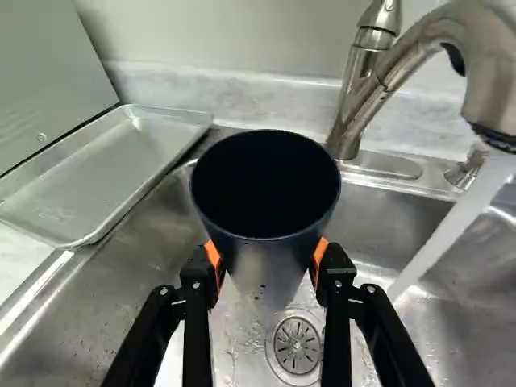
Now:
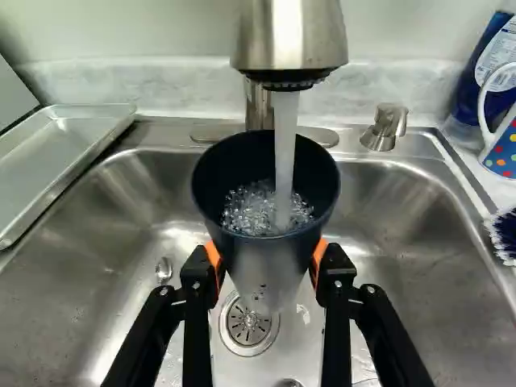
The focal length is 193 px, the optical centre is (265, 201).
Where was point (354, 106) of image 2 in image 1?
[434, 138]
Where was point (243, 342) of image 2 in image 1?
[290, 369]
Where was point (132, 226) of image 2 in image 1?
[190, 229]
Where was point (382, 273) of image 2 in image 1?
[446, 319]
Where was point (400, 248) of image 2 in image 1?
[472, 296]
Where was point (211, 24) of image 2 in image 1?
[302, 45]
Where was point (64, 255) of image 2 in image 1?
[136, 253]
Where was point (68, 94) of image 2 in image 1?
[146, 96]
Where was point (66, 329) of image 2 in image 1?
[122, 327]
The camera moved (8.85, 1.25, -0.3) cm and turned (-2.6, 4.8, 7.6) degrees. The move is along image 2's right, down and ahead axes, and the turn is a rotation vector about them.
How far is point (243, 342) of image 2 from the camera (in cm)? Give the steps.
Match in image 1: (290, 369)
Lens distortion: small
With the camera's turn undone = (290, 369) rotated by (2.6, -4.8, -7.6) degrees = (293, 349)
Parallax in x = 293 - 243 = 50 px
Pixels from centre = 293 - 265 = 28 px
Depth = (focal length * move right - pixels from centre * move ahead) / parallax = (193 * 8.85 - 28 * (-0.3)) / 50 = (1708.05 - (-8.4)) / 50 = 1716.45 / 50 = 34.3 cm
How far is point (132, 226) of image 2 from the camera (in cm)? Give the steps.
Match in image 1: (190, 229)
Lens distortion: small
With the camera's turn undone = (190, 229) rotated by (2.6, -4.8, -7.6) degrees = (175, 232)
Parallax in x = 175 - 132 = 43 px
Pixels from centre = 175 - 265 = -90 px
Depth = (focal length * move right - pixels from centre * move ahead) / parallax = (193 * 8.85 - (-90) * (-0.3)) / 43 = (1708.05 - 27) / 43 = 1681.05 / 43 = 39.1 cm
